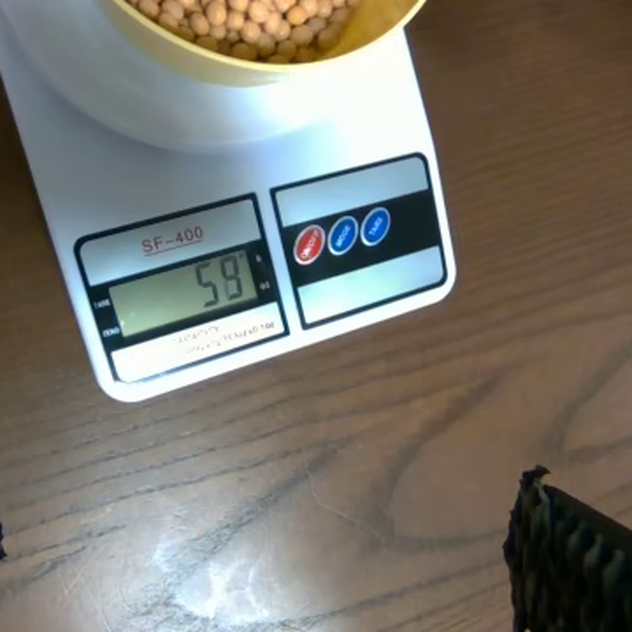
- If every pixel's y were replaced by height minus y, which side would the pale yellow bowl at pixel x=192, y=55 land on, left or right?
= left
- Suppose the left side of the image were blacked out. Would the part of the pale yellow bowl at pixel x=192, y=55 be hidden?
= yes
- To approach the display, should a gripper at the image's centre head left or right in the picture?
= left
